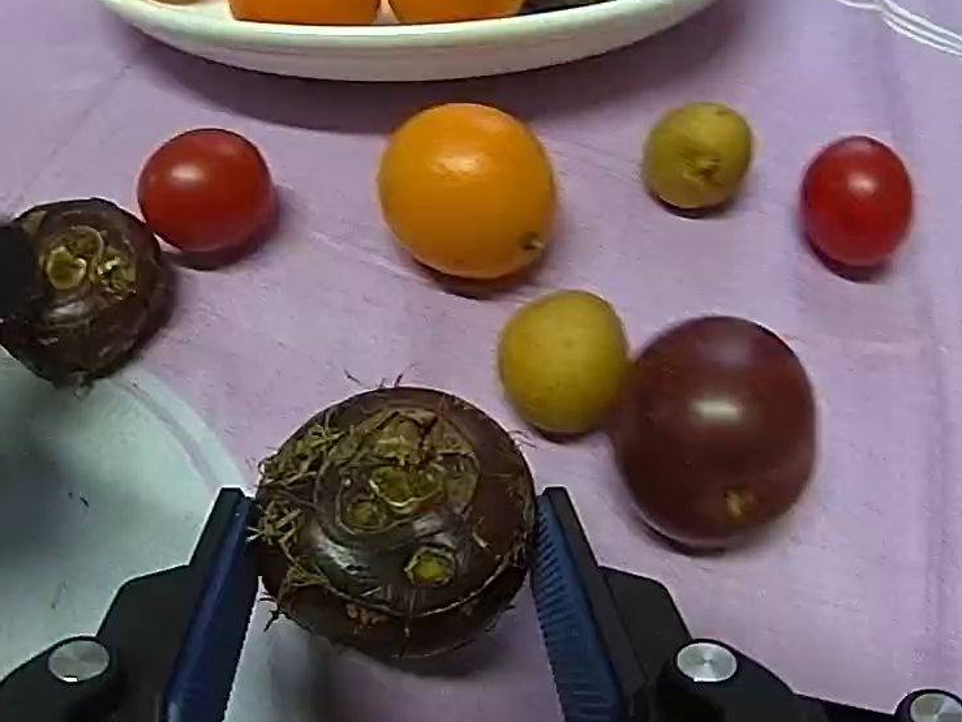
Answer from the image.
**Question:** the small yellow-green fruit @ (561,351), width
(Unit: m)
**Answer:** Around 0.025 meters.

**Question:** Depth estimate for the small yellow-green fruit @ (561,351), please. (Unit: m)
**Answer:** Around 0.145 meters.

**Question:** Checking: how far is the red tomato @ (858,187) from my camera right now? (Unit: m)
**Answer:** Around 0.161 meters.

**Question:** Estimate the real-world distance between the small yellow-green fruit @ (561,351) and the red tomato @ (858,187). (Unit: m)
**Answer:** Around 0.086 meters.

